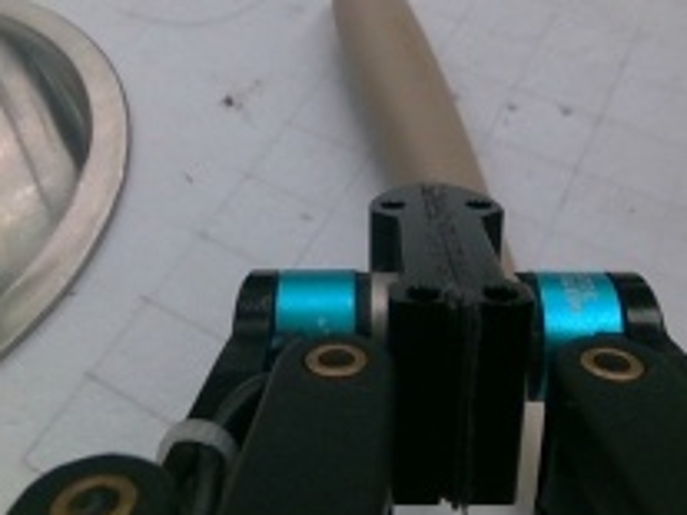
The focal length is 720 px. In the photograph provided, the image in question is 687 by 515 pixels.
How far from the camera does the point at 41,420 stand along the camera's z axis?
146 millimetres

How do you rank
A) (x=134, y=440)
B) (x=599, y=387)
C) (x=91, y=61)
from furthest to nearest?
(x=91, y=61) → (x=134, y=440) → (x=599, y=387)

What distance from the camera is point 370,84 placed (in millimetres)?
179

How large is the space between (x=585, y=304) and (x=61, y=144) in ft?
0.481

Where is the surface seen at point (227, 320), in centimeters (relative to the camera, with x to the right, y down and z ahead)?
(-2.5, 1.3, 15.7)

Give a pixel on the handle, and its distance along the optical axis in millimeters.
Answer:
(409, 98), 172 millimeters

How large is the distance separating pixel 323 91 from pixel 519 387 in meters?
0.137

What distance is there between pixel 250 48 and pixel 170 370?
0.099m

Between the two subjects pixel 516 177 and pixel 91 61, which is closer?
pixel 516 177

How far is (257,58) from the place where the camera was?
0.664 feet

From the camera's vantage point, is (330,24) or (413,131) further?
(330,24)

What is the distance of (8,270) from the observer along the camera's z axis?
0.162 metres

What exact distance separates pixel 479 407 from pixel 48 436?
0.338ft

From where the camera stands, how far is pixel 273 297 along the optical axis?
0.077 meters

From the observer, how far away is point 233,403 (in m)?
0.068

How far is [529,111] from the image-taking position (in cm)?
18.9

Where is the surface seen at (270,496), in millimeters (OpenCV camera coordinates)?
(-5, 16, 51)

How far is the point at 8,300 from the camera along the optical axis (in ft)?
0.520
